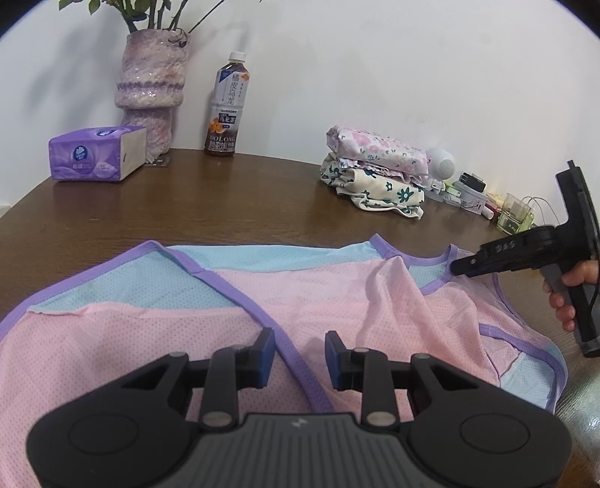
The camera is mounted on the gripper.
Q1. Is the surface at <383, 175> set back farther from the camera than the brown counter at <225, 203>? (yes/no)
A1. Yes

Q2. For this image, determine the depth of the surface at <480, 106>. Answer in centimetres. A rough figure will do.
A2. 57cm

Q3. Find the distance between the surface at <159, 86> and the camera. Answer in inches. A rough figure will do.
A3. 14in

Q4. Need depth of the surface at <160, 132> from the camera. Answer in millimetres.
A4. 413mm

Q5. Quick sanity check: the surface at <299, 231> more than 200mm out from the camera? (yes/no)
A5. Yes

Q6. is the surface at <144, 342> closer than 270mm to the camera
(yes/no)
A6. Yes

